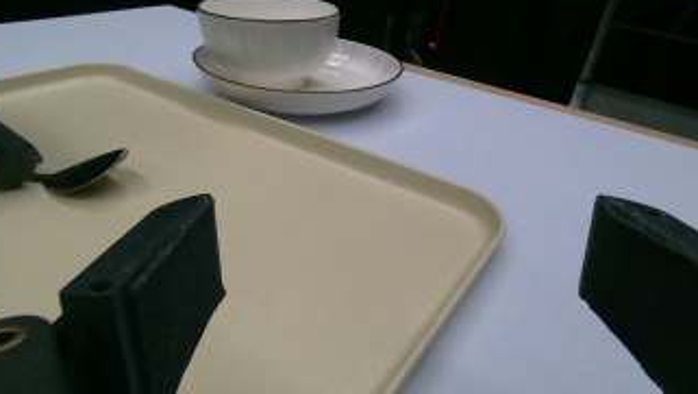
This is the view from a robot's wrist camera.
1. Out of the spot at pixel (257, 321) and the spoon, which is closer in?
The spot at pixel (257, 321)
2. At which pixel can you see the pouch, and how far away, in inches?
Can't see any pouch
